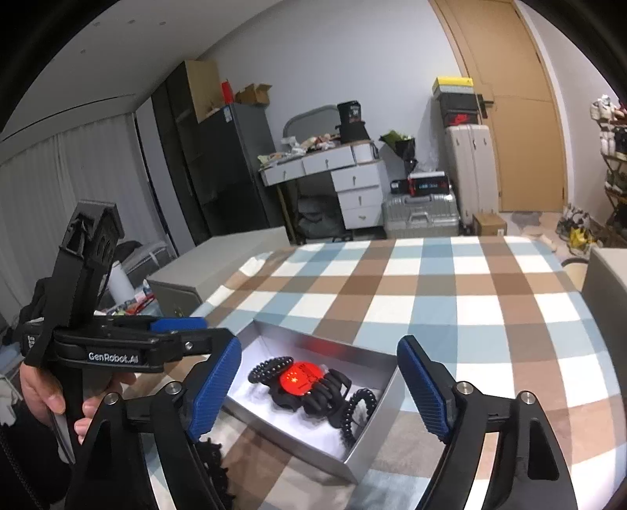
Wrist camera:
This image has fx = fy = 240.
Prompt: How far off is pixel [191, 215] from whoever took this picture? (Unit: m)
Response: That's 2.551 m.

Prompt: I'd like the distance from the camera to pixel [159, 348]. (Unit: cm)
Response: I'd say 10.6 cm.

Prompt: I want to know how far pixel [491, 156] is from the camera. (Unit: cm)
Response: Looks like 109.8 cm.

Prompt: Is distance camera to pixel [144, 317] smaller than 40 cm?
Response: yes

